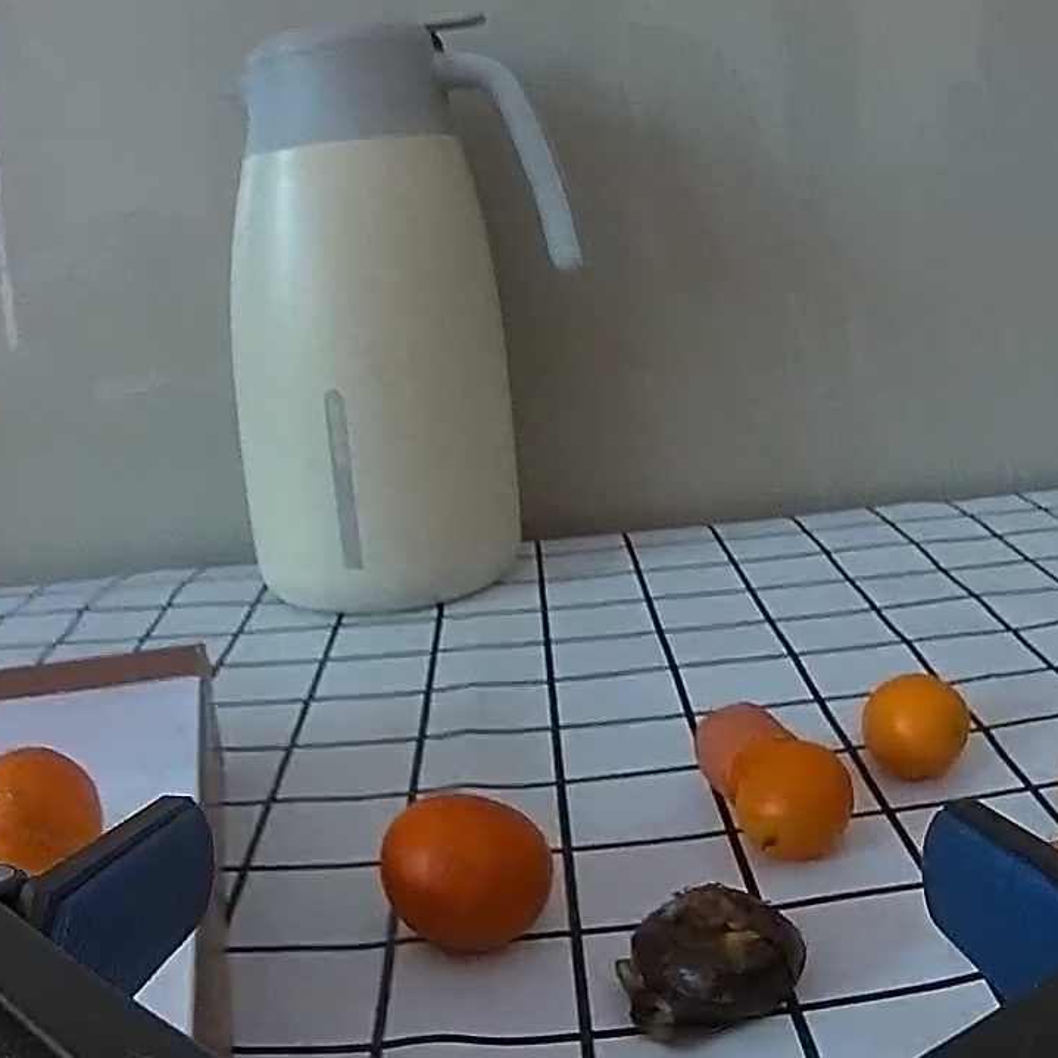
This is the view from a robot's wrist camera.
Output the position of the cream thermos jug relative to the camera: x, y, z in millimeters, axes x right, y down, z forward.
-93, -117, 474
